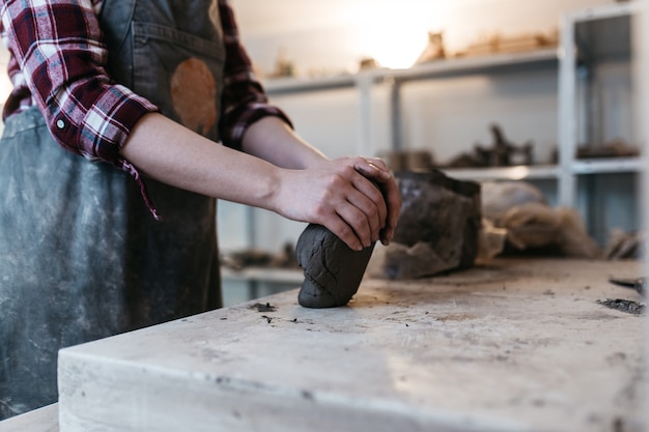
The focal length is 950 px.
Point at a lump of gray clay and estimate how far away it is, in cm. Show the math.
Position in the image: (329, 268)
Opposite edges: (320, 225), (336, 306)
Apparent span = √((336 − 320)² + (306 − 225)²) = 83 px
Real span ≈ 11.0 cm
Depth = focal length × real span / apparent span = 950 × 11.0 / 83 = 125.9 cm
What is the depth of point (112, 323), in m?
1.33
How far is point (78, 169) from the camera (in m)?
1.33
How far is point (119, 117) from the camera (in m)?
1.22
